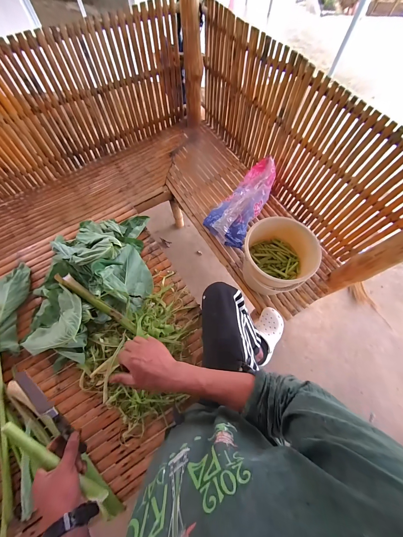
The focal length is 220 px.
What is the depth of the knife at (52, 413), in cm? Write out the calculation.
Edges: (15, 373), (85, 452)
Physical span across the view ≈ 21.6 cm
Apparent span = √((85 − 15)² + (452 − 373)²) = 106 px
Distance = focal length × physical span ÷ apparent span = 220 × 21.6 ÷ 106 = 44.8 cm
